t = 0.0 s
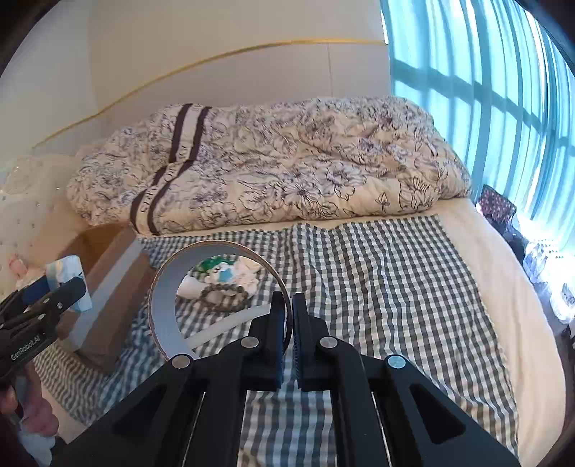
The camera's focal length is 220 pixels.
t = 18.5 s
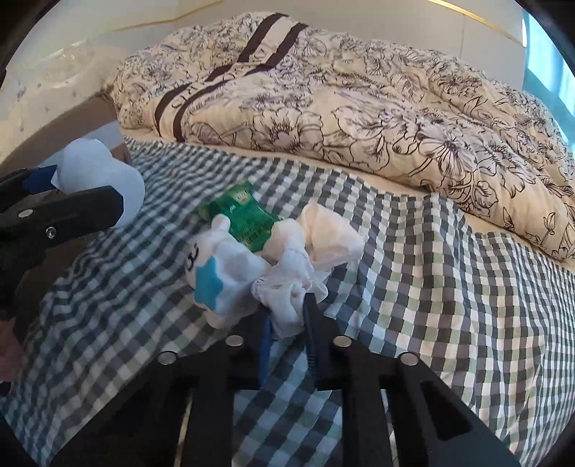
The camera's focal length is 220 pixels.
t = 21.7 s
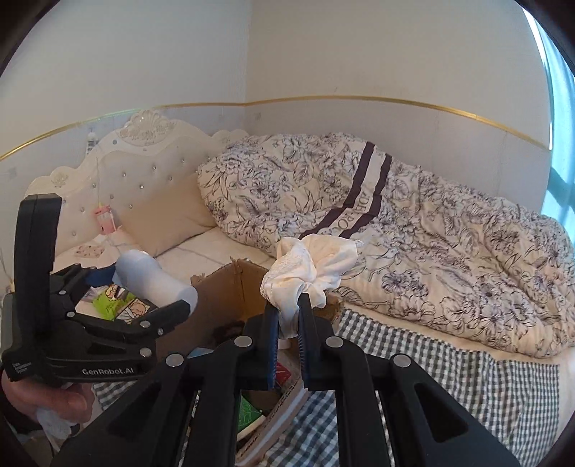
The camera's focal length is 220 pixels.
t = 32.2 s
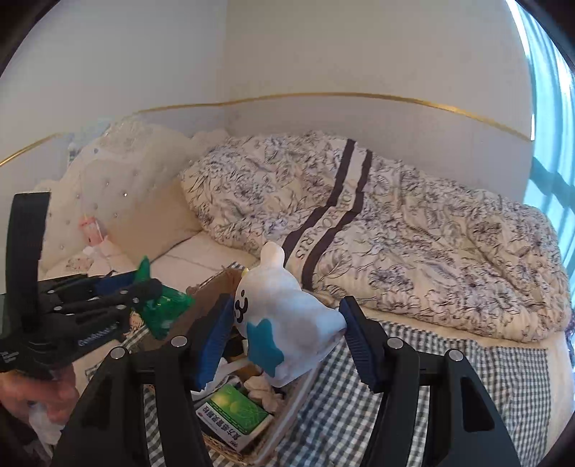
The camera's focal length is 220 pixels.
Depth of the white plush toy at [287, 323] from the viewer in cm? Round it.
9 centimetres
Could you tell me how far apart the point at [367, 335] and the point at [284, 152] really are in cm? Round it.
87 centimetres
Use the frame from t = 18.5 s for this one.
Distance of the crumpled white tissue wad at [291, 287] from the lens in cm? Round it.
11 centimetres
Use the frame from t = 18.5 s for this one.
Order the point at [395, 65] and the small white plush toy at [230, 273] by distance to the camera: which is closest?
the small white plush toy at [230, 273]
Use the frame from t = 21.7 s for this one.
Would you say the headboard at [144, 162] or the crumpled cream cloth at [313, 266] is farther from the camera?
the headboard
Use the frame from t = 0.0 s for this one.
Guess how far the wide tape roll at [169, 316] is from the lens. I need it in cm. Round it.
14 centimetres
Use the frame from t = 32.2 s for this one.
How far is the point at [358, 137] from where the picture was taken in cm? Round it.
107 centimetres
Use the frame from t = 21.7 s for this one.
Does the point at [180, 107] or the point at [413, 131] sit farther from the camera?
the point at [180, 107]
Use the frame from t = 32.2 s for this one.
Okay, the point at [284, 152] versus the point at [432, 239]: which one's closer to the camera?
the point at [432, 239]
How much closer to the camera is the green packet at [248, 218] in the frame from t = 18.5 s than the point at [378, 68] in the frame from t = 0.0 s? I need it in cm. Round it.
67 centimetres
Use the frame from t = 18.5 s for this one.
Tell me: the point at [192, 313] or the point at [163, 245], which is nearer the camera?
the point at [192, 313]
